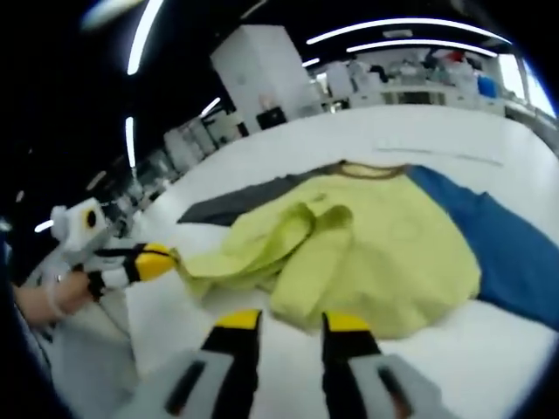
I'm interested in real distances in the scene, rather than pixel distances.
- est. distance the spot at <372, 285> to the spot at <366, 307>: 1.7 centimetres
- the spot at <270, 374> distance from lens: 11.1 centimetres
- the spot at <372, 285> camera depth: 11.9 centimetres
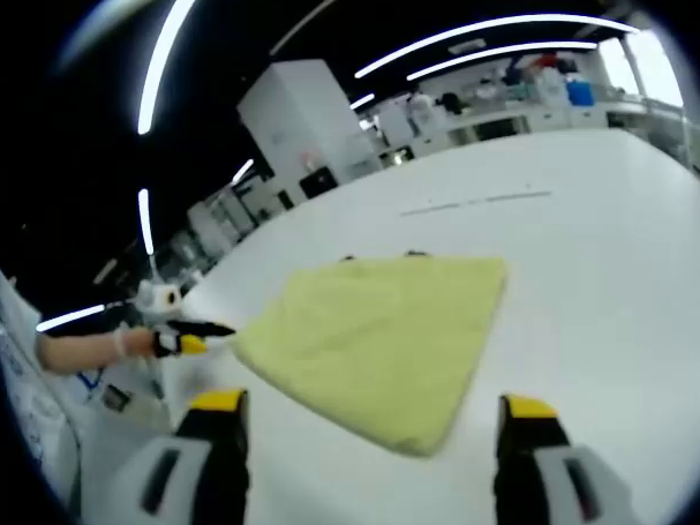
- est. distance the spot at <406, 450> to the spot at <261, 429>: 15.8 centimetres
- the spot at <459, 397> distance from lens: 13.3 centimetres
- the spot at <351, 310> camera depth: 28.5 centimetres
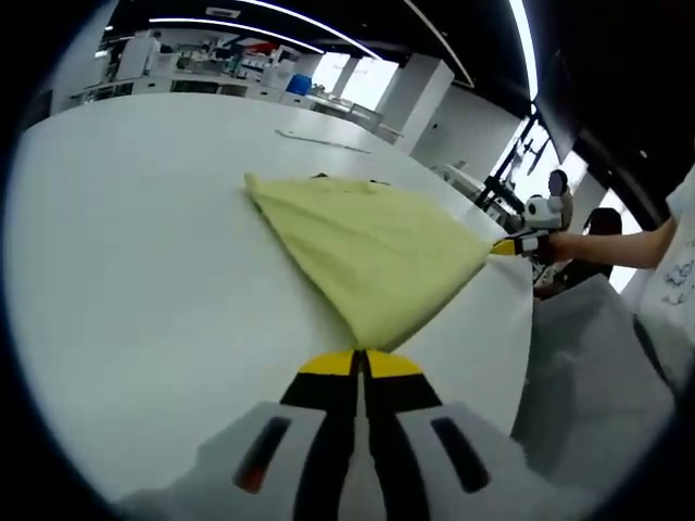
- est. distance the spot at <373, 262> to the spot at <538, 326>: 34.0 centimetres
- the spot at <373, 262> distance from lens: 19.4 centimetres
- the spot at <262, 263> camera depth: 15.5 centimetres
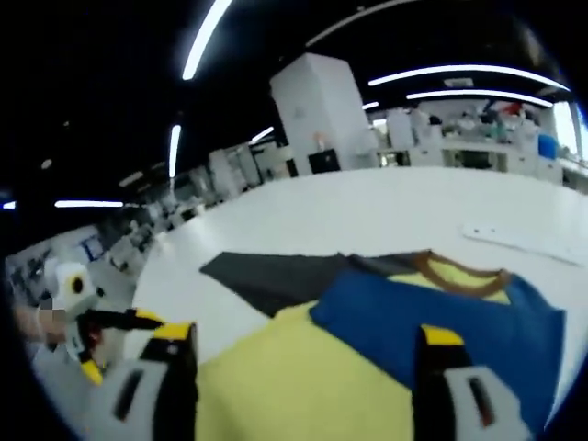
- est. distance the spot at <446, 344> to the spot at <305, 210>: 55.7 centimetres
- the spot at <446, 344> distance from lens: 6.3 centimetres
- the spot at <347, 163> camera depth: 252.2 centimetres
